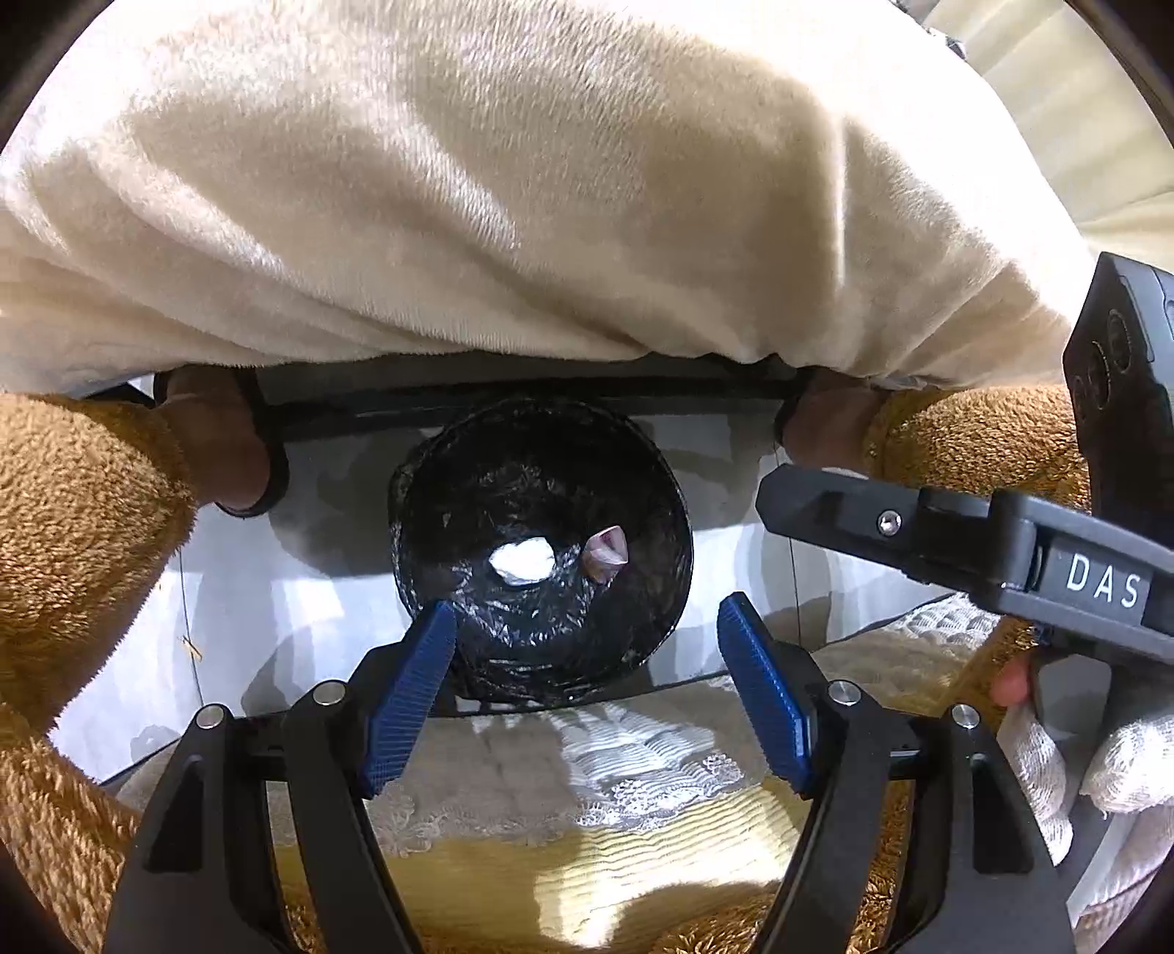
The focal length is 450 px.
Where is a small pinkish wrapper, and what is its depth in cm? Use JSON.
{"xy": [605, 555], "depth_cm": 45.5}
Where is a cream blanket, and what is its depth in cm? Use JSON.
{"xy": [483, 213], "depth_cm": 10.2}
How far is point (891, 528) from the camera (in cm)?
8.2
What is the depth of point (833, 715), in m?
0.07
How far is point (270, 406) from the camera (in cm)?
34.9
